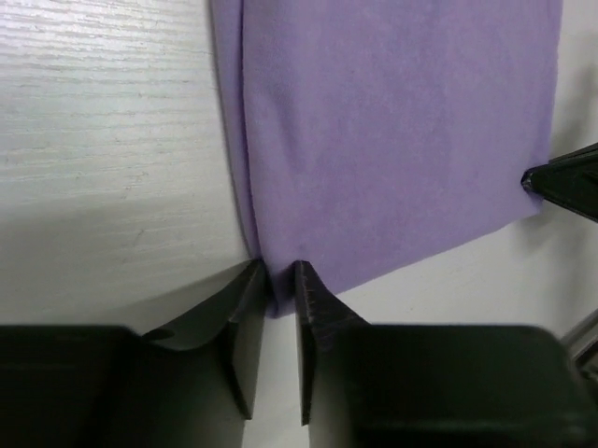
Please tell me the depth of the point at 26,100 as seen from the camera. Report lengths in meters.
0.097 meters or so.
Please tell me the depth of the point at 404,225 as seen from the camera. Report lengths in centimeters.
Maybe 19.5 centimeters.
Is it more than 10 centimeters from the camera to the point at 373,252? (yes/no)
yes
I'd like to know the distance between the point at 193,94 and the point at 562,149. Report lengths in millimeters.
I'd say 315 millimeters.
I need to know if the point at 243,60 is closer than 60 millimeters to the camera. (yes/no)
no
